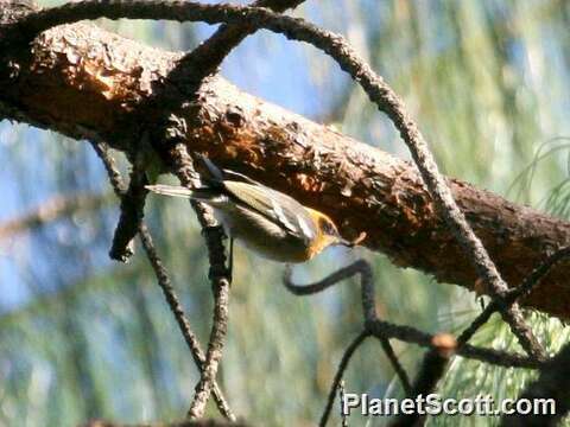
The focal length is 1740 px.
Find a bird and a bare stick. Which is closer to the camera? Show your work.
Bird: at (260, 215), depth ~ 104.6 cm
Bare stick: at (165, 282), depth ~ 82.4 cm
Compare the depths: 82.4 < 104.6
Closer: bare stick
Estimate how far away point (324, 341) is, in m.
1.237
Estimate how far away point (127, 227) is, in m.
0.848
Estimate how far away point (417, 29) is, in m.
1.159
